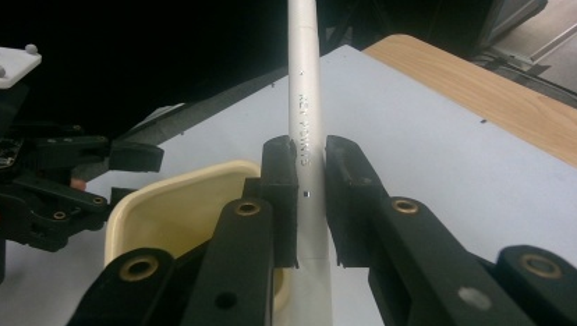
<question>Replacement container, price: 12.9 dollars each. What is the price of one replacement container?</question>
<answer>One replacement container costs 12.9 dollars.</answer>
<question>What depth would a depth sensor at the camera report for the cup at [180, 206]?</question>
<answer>172 millimeters</answer>
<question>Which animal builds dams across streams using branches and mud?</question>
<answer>The beaver</answer>
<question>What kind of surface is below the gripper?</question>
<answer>It is a flat, pale grey or white surface, like a tabletop.</answer>
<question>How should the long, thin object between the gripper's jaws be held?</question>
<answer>Firmly, without crushing or bending it.</answer>
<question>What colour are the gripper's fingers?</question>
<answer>The gripper's fingers are black.</answer>
